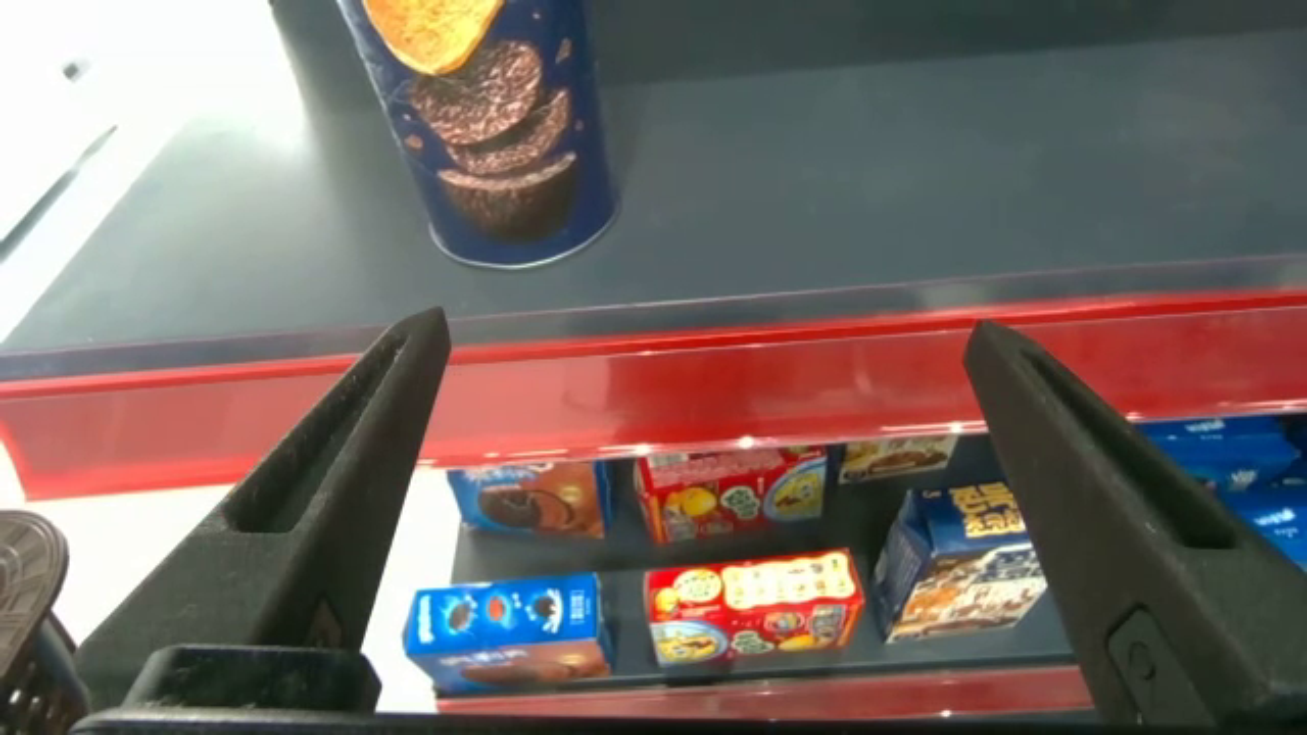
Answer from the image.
For an observer opposite the camera and looking at it, does the blue can near [478, 62] appear to the right of the red shelf rail near [1195, 354]?
Yes.
To carry something from the blue can near [478, 62] over to the red shelf rail near [1195, 354], which direction in the camera image does the arm travel, left or right?
Right.
